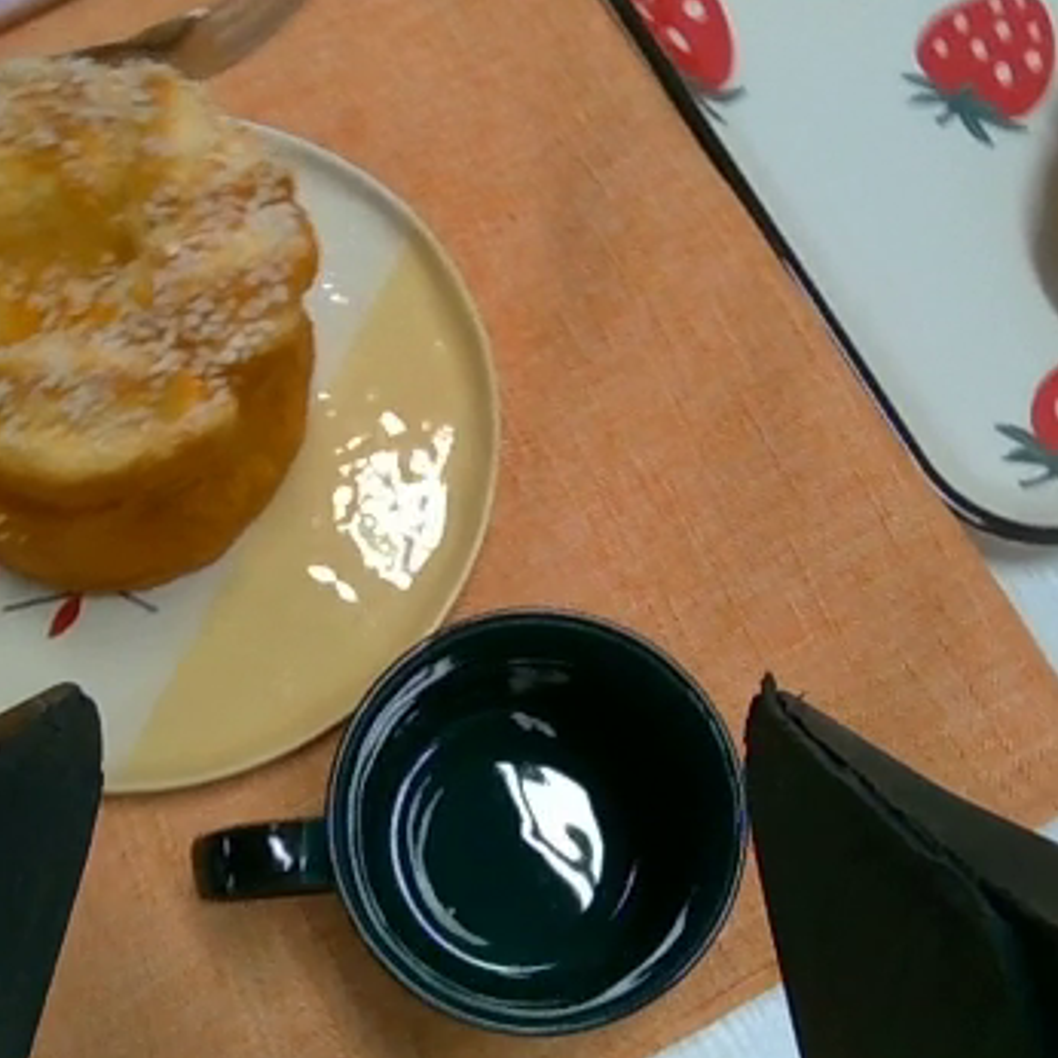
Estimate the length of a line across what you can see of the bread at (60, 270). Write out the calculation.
Actual size ≈ 13.0 cm
Edge pixels: (44, 581), (71, 59)
Size in the image = √((71 − 44)² + (581 − 59)²) = 523 px
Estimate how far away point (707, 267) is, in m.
0.361
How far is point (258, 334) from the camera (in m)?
0.274
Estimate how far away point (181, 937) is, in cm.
31.7
